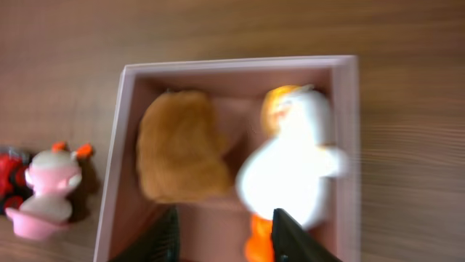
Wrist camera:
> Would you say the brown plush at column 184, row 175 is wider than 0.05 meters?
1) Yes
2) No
1
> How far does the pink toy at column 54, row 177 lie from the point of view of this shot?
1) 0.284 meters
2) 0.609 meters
1
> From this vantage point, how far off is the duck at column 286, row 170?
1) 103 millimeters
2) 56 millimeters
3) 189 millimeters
3
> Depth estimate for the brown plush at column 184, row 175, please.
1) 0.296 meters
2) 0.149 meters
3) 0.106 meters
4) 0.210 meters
4
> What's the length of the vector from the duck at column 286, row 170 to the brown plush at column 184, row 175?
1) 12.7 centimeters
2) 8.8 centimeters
2
